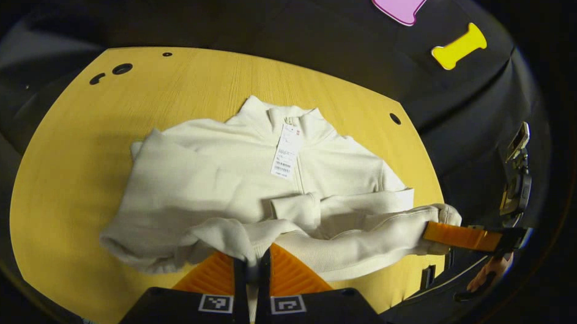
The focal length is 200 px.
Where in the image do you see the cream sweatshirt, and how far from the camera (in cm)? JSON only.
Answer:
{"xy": [231, 179], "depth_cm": 30.6}

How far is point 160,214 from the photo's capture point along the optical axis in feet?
0.741

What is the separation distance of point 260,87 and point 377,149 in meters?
0.381

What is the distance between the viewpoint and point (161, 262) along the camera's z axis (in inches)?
6.87

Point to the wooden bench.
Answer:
(66,167)

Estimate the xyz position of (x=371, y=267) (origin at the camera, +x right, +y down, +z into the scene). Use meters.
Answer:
(0.093, 0.123, 0.165)

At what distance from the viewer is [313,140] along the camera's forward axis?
418 mm

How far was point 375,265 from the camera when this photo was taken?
0.166 m

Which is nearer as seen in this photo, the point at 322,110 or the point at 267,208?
the point at 267,208

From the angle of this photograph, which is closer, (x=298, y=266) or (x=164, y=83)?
(x=298, y=266)

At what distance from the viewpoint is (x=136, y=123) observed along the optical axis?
0.948 feet

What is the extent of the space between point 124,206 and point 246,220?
0.192 m

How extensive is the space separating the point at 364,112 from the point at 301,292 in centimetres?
63.6

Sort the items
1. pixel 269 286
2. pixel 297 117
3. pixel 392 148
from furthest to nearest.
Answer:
pixel 392 148 > pixel 297 117 > pixel 269 286

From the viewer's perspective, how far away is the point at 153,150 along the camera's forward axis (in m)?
0.247

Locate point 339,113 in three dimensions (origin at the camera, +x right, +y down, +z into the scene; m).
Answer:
(0.153, -0.158, 0.542)

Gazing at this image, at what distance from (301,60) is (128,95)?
18.63 inches

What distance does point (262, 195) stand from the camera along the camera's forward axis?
12.45 inches

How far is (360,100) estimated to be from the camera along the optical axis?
637mm
